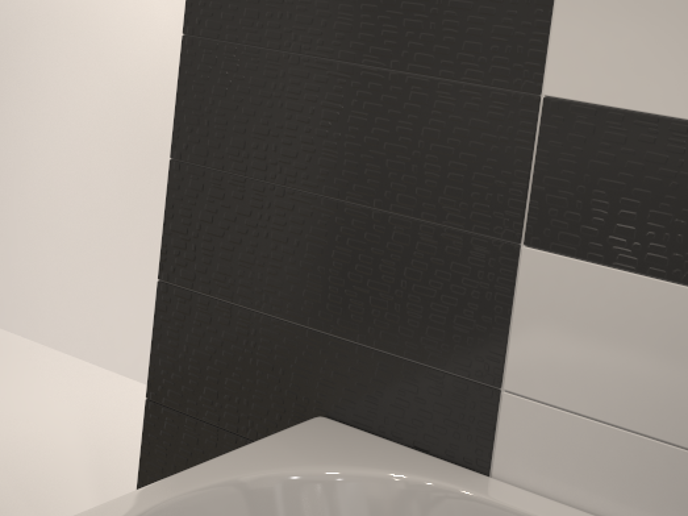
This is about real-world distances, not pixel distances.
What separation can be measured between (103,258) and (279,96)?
2.26 m

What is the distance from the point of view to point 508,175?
2.15 m

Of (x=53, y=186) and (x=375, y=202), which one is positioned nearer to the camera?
(x=375, y=202)

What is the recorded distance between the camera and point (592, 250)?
207cm

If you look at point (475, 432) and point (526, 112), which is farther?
point (475, 432)

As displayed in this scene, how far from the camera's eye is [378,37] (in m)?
2.28

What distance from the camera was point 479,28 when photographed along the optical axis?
84.6 inches

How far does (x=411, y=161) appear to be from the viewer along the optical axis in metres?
2.27

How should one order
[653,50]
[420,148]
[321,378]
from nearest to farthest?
[653,50] < [420,148] < [321,378]

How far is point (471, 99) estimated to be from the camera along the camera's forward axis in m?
2.18

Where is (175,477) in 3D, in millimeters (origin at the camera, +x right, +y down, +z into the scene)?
(-291, 378, 2125)

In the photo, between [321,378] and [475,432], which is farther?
[321,378]

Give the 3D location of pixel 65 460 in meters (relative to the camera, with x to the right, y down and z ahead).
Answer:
(-0.86, 0.62, 3.79)

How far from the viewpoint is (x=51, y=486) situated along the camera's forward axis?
361 centimetres

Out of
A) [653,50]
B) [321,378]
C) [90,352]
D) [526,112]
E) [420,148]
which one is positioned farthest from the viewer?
[90,352]

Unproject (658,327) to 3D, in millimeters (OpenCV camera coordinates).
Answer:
(547, 121, 2022)

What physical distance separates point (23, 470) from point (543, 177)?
2202mm

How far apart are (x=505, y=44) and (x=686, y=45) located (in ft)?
1.14

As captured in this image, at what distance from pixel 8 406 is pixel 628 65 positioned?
284 cm

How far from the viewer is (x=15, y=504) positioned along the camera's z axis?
11.4 feet

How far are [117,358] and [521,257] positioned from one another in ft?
8.84

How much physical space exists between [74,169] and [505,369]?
9.09 ft

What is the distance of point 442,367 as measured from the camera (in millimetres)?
2293
